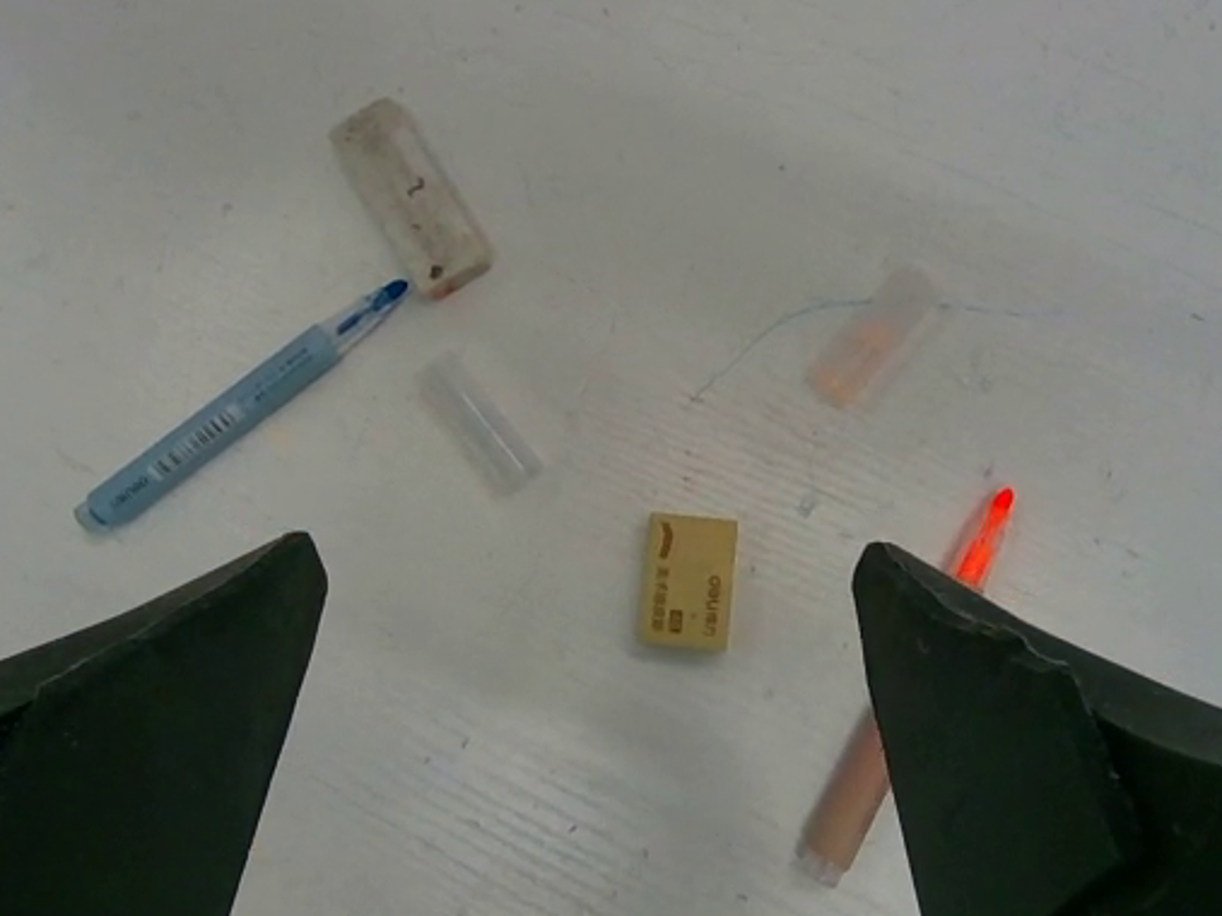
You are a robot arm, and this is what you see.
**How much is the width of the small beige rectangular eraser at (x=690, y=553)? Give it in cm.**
2.1 cm

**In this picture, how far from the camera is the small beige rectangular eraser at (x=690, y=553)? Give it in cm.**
23.1 cm

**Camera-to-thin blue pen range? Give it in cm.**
24.8 cm

